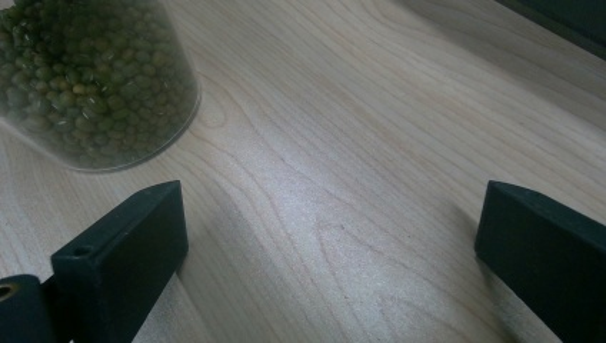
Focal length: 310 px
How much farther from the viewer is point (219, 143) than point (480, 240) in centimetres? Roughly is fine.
The distance from the camera to point (219, 143) exceeds that to point (480, 240) by 4 cm.
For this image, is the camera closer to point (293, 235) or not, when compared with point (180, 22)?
Yes
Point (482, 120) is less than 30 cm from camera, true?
Yes
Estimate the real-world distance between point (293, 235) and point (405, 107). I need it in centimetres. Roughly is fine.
The segment joining point (293, 235) and point (405, 107) has a length of 7 cm.
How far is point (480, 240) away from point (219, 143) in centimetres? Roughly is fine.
The distance separating point (480, 240) and point (219, 143) is roughly 9 cm.
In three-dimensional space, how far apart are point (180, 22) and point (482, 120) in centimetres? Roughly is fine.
A string stretched from point (180, 22) to point (482, 120) would measure 14 cm.
